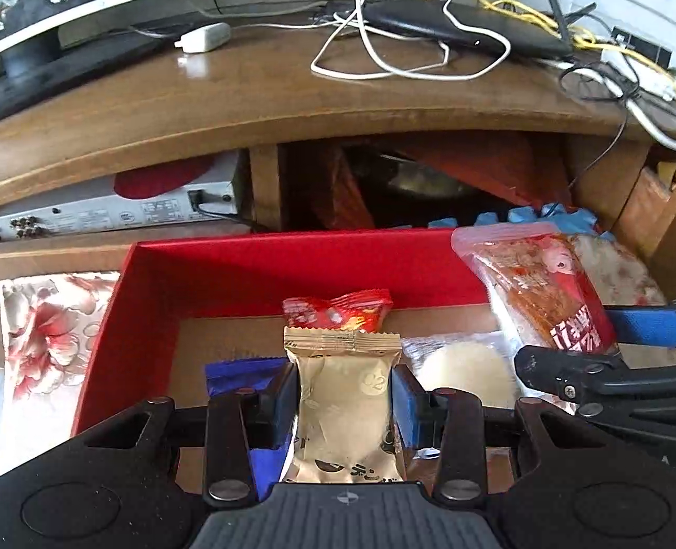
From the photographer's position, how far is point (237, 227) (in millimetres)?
292

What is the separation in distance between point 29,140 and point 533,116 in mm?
406

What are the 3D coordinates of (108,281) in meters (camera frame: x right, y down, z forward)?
(-0.184, 0.005, 0.277)

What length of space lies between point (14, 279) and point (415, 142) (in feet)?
1.295

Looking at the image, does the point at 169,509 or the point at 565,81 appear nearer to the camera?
the point at 169,509

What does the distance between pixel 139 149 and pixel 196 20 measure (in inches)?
15.26

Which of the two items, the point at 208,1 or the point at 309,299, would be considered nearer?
the point at 309,299

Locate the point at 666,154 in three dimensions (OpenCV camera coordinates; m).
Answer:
(0.387, -0.146, 0.327)

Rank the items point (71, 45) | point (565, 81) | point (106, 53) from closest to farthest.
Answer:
1. point (565, 81)
2. point (106, 53)
3. point (71, 45)

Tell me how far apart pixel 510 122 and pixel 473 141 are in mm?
112

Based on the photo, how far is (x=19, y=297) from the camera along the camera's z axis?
26.8cm

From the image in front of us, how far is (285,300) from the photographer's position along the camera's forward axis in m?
0.274

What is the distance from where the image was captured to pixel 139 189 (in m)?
0.285

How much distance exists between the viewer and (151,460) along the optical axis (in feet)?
0.211

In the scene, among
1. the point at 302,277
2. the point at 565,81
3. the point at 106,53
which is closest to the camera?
the point at 302,277

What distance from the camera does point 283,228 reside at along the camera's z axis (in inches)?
12.81

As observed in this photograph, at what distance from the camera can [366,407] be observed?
0.468 ft

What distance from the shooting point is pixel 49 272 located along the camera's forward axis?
10.71 inches

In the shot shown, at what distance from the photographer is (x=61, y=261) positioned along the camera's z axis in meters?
0.266

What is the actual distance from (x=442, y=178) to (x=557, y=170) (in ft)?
0.629

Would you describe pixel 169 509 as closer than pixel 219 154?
Yes

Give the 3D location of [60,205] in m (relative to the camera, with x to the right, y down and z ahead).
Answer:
(-0.248, -0.063, 0.283)

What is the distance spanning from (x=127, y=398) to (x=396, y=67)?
1.017 ft
